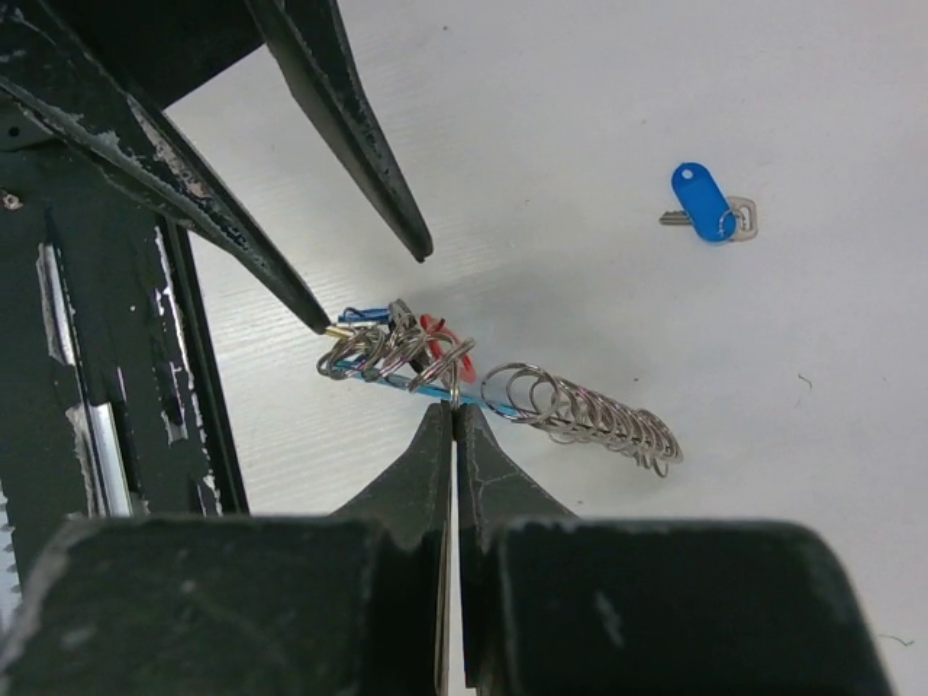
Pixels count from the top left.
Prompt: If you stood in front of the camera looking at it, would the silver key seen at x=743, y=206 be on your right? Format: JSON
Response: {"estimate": "no"}

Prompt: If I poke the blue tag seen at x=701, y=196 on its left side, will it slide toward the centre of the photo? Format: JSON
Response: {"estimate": "no"}

